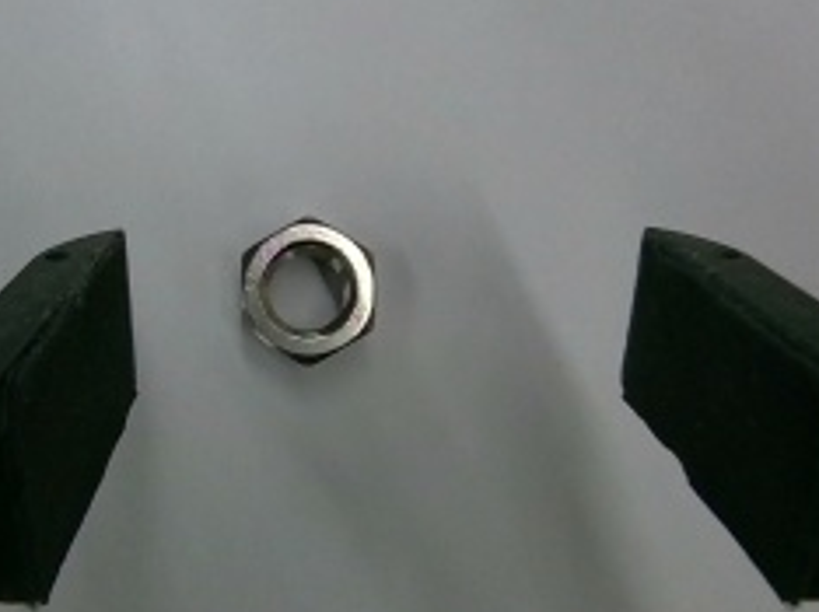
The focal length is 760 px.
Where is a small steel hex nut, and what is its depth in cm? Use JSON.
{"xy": [309, 239], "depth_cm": 12.2}
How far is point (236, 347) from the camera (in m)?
0.128
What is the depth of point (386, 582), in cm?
12.5
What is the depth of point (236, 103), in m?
0.134
